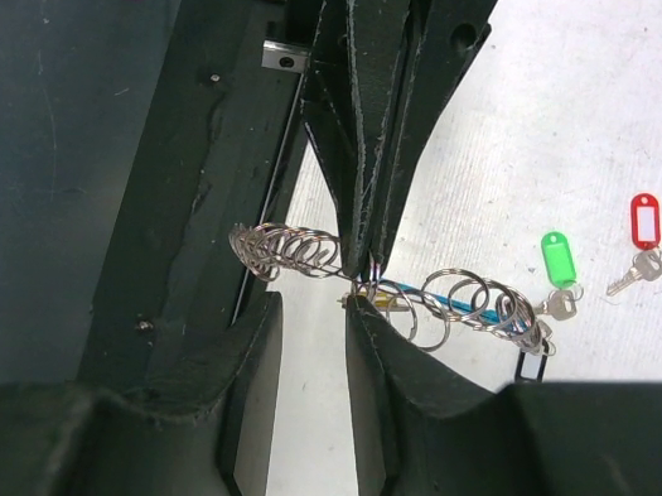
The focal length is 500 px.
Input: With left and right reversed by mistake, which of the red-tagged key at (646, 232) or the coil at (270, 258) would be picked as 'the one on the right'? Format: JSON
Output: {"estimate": "the coil"}
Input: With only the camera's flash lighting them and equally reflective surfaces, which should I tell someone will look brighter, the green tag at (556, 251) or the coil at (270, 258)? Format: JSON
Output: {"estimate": "the coil"}
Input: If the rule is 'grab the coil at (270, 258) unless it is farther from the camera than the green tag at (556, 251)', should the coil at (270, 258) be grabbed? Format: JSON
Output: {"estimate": "yes"}
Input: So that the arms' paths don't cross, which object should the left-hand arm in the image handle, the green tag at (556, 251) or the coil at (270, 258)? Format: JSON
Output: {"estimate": "the coil"}
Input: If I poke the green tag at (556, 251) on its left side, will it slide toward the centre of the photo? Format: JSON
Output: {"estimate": "no"}
